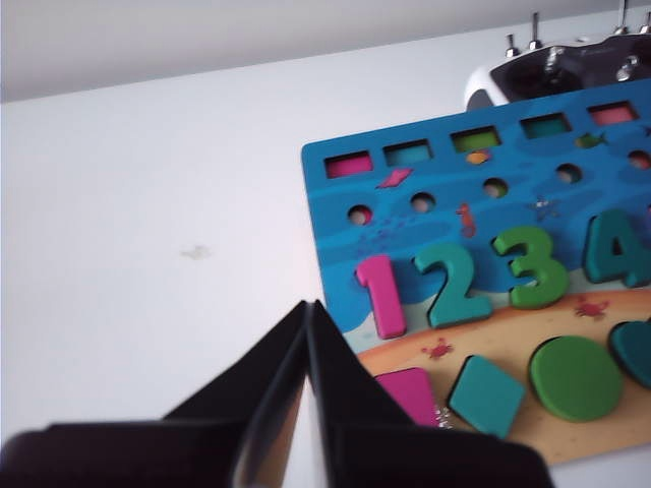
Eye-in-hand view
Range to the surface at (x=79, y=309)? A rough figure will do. 0.26 metres.
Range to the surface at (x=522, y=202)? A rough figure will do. 0.22 metres.
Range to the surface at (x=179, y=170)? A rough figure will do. 0.34 metres.
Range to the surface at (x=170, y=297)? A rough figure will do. 0.26 metres.
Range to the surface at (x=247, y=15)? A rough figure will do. 0.45 metres.
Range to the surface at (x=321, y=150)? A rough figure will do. 0.24 metres.
